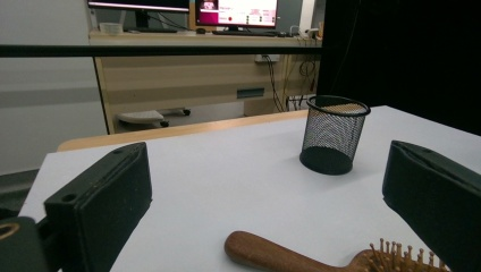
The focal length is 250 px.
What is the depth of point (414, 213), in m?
0.077
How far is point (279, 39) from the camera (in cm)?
152.0
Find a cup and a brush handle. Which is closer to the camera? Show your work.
Cup: pixel (338, 113), depth ≈ 32.7 cm
Brush handle: pixel (251, 251), depth ≈ 21.7 cm
Depths: 21.7 < 32.7
Closer: brush handle
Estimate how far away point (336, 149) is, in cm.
34.9
